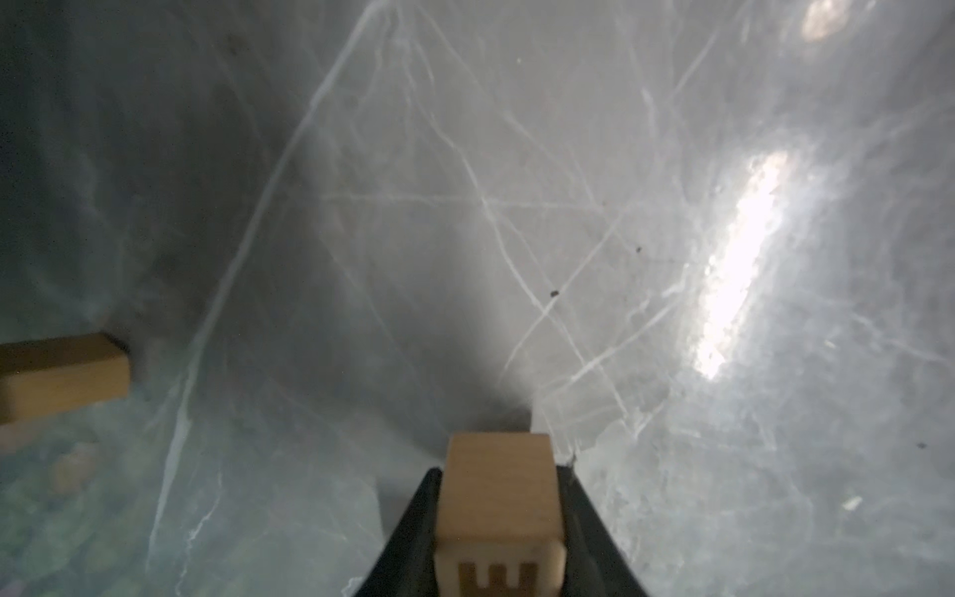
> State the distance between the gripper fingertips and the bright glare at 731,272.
My estimate: 3.2 inches.
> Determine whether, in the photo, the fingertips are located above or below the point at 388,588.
The fingertips appear above the point at 388,588 in the photo.
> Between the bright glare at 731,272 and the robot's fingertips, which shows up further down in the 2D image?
In the 2D image, the robot's fingertips appear further down.
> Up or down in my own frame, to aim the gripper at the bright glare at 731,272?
Go up.
